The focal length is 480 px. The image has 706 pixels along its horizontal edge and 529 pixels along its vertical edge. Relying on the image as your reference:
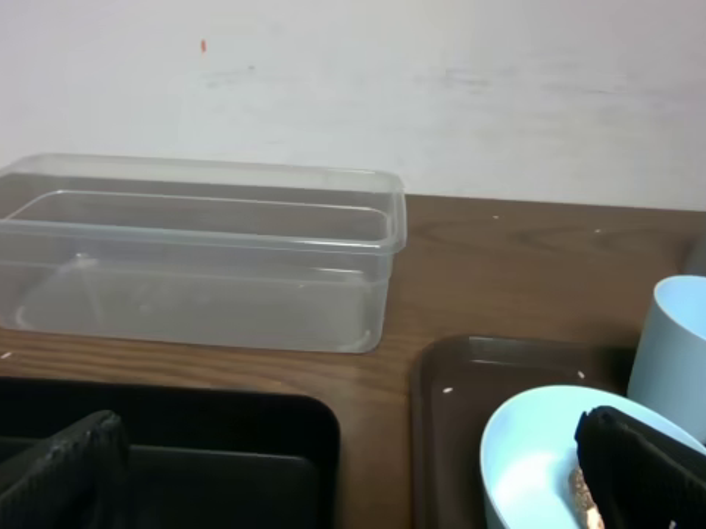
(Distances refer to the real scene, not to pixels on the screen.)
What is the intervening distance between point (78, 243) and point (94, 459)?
266 mm

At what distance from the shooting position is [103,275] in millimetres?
324

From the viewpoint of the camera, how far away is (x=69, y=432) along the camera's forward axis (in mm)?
80

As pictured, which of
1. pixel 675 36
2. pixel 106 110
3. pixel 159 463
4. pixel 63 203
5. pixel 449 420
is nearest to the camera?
pixel 159 463

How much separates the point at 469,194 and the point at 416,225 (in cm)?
11.8

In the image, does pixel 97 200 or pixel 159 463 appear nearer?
pixel 159 463

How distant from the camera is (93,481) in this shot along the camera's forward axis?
0.084 metres

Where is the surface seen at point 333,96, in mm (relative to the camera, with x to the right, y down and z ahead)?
(-23, -198, 563)

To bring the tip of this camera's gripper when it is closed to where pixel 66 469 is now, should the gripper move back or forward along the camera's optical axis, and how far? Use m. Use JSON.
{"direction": "back", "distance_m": 0.019}

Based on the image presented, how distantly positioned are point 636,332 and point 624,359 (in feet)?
0.173

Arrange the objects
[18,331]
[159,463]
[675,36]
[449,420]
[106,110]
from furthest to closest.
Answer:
[106,110] > [675,36] > [18,331] > [449,420] > [159,463]

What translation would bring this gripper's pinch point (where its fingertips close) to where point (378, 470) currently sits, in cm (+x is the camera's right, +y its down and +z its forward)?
(1.5, 8.4, 17.7)

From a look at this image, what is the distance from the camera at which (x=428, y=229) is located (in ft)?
1.747

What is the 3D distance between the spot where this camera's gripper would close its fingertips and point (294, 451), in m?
0.196

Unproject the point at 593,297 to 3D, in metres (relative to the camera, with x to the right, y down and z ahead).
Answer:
(0.218, 0.030, 0.431)

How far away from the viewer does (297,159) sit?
605 millimetres

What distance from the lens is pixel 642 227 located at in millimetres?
564

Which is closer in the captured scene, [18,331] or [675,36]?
[18,331]

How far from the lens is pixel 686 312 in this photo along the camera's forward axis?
11.98 inches

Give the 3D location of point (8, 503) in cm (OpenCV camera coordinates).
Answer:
(-4.6, 3.2, 6.4)

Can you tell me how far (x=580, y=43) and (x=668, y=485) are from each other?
22.24 inches

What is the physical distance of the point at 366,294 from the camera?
1.069 feet

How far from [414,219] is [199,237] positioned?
0.305 m

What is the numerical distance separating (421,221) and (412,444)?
30.9 centimetres

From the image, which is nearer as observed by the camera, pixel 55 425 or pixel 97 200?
pixel 55 425

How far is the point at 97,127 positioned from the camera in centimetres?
59.7

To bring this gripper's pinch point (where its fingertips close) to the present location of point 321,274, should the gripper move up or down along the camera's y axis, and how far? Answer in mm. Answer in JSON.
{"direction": "up", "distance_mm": 28}
